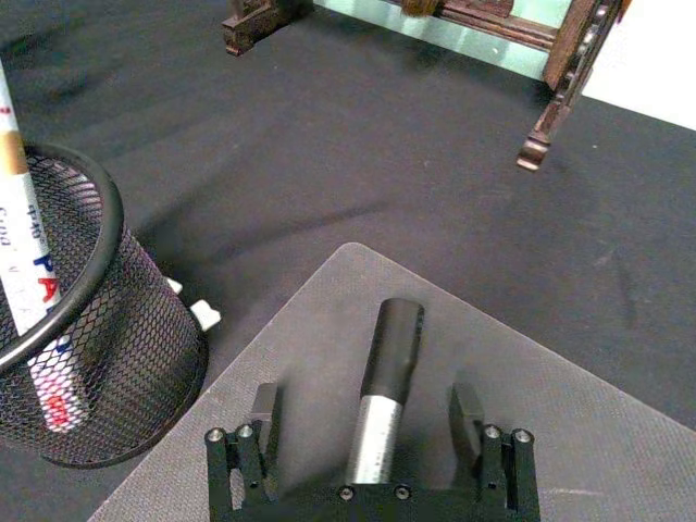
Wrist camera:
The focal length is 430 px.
(1) Which is farther from the spot the photo was taken from, the pen holder at pixel (92, 327) or the small white scrap at pixel (201, 313)?
Solution: The small white scrap.
(2) Roughly how far is the small white scrap at pixel (201, 313) from the marker at pixel (388, 360) in the actual scene?
Solution: 9.7 centimetres.
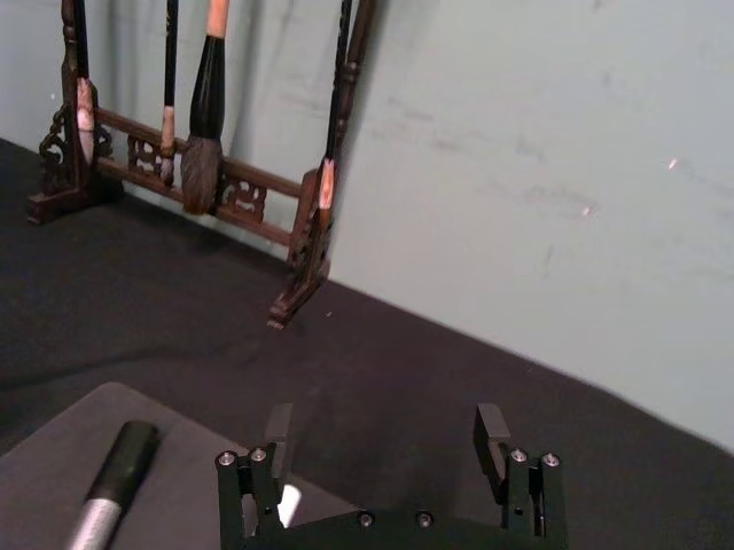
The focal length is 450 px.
(3) Which is farther from the spot the photo was taken from, the surface at (309, 199) or the black cap at pixel (127, 464)?
Solution: The surface at (309, 199).
(4) Roughly how far is the black cap at pixel (127, 464) from the surface at (428, 270) in the actual scene?
Solution: 27.7 centimetres.
